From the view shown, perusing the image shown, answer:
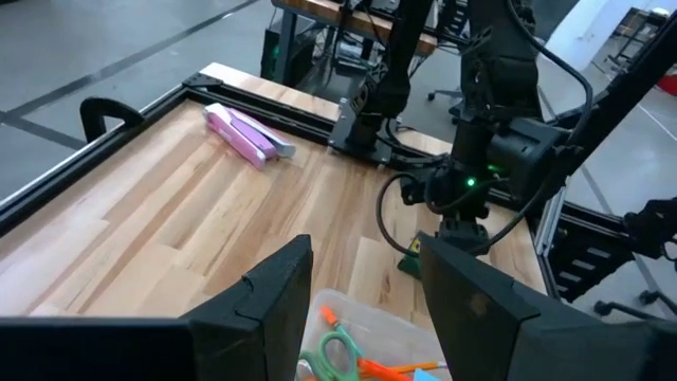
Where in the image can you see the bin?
(394,337)

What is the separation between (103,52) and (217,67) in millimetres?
2232

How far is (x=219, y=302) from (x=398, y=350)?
406 millimetres

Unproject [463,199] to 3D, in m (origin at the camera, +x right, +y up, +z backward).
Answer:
(0.158, -0.008, -0.438)

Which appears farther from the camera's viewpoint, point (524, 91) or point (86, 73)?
point (86, 73)

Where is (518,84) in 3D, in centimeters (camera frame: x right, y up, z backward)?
(20.3, 12.4, -38.8)

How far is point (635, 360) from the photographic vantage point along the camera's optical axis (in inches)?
1.50

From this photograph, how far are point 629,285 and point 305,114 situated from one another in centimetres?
225.6

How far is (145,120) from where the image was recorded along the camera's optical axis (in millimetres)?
594

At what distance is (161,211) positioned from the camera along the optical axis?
19.05 inches

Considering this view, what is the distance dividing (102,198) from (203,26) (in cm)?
322.3

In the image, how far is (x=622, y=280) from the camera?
1971mm

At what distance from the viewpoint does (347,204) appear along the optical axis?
59.2 cm

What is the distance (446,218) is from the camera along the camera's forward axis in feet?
1.502

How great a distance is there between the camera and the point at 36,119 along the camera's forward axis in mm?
1768

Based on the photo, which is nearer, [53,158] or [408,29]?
[408,29]

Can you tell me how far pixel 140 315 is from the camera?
0.375 meters
